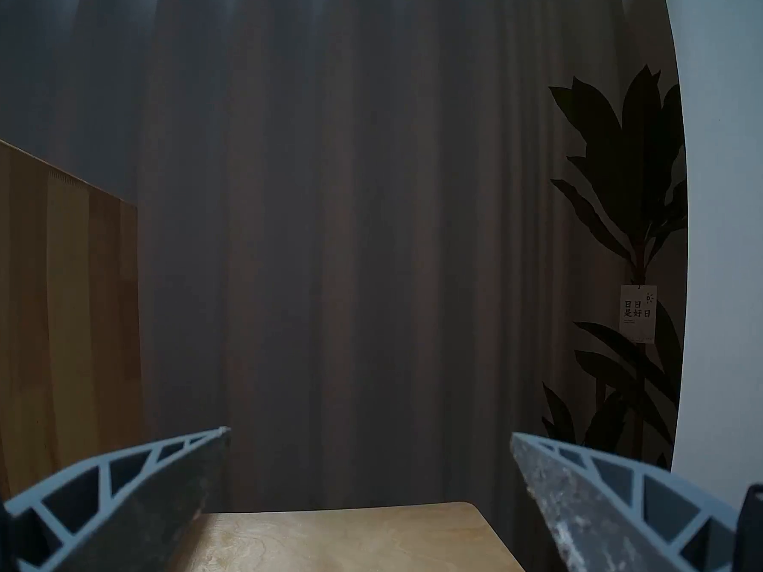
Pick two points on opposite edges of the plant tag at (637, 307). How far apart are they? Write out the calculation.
True size ≈ 12.5 cm
Edges: (637, 343), (638, 285)
Size in the image = √((638 − 637)² + (343 − 285)²) = 58 px
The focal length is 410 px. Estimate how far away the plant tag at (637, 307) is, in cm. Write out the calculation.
Depth = focal length × true size / size in the image = 410 × 12.5 / 58 = 88.4 cm
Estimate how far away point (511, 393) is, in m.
1.111
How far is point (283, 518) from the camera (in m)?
0.510
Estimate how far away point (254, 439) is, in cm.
102.3
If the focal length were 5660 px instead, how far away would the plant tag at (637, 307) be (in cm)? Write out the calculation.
Depth = focal length × true size / size in the image = 5660 × 12.5 / 58 = 1219.8 cm
